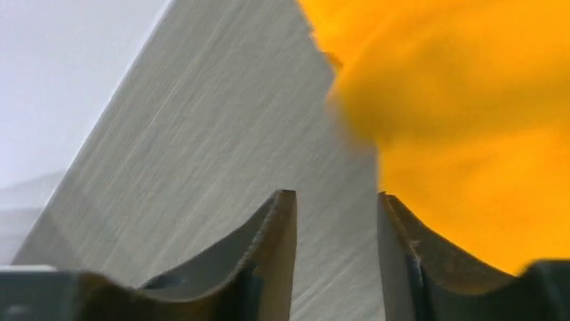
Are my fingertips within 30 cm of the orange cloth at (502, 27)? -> Yes
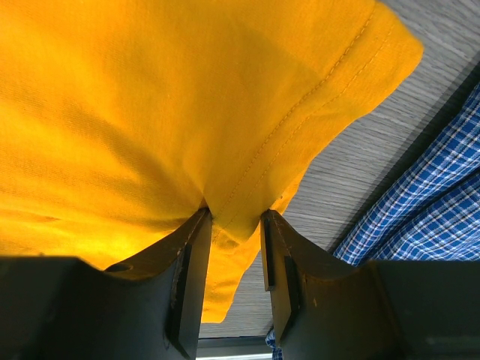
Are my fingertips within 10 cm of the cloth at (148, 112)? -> Yes
